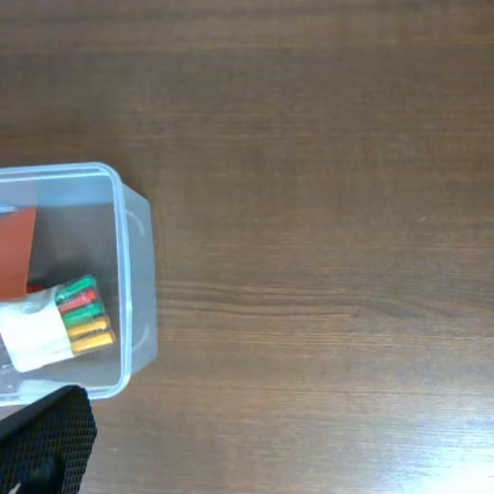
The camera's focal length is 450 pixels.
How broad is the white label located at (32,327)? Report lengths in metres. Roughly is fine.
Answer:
Approx. 0.05 metres.
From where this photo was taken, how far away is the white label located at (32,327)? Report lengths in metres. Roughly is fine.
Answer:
Approx. 0.40 metres.
